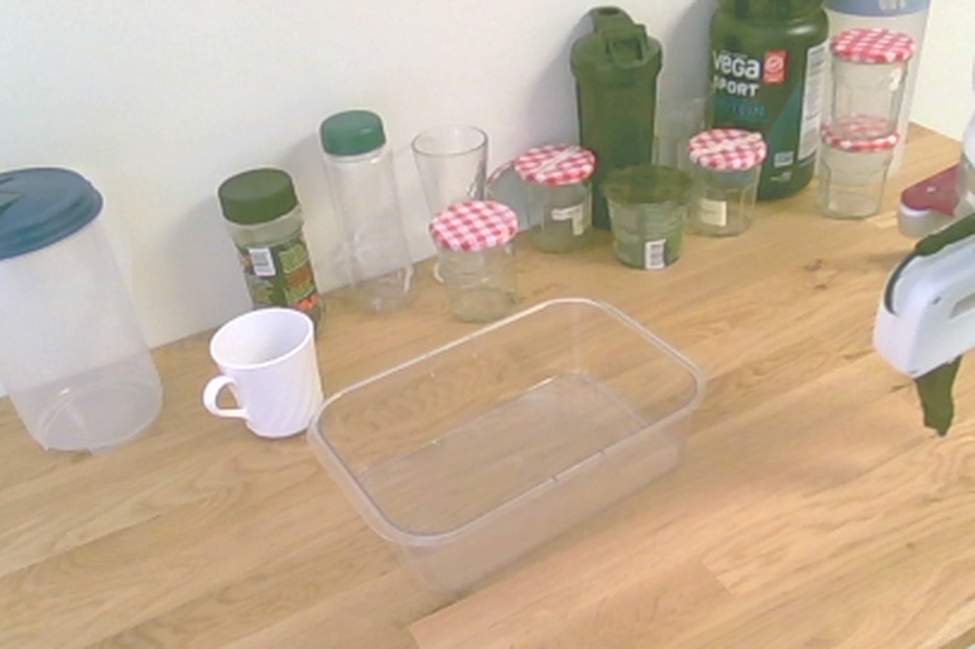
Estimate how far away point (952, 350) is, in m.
0.58
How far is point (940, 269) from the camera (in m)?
0.54
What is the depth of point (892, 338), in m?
0.56
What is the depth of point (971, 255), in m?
0.54
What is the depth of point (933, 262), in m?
0.54
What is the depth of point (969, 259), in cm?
53.9
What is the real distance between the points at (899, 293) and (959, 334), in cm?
5.7
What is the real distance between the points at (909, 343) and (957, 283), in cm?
4.3
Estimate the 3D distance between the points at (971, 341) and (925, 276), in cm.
7.1
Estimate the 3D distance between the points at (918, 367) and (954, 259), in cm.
7.0
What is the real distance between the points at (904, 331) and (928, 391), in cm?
9.7
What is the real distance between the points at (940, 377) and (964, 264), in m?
0.09
